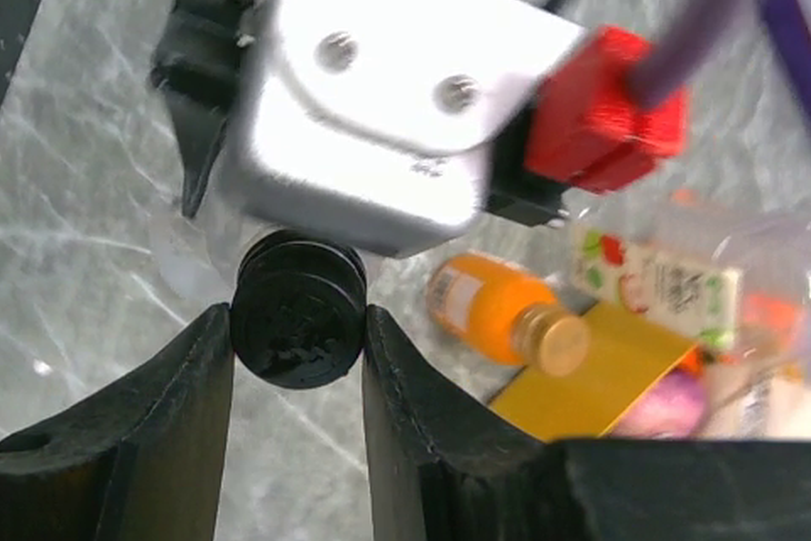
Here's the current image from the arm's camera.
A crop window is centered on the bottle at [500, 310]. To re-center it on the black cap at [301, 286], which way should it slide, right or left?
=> left
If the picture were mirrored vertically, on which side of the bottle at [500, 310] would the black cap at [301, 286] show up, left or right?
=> left
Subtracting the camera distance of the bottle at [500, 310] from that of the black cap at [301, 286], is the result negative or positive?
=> negative
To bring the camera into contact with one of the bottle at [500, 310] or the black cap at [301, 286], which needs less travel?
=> the black cap
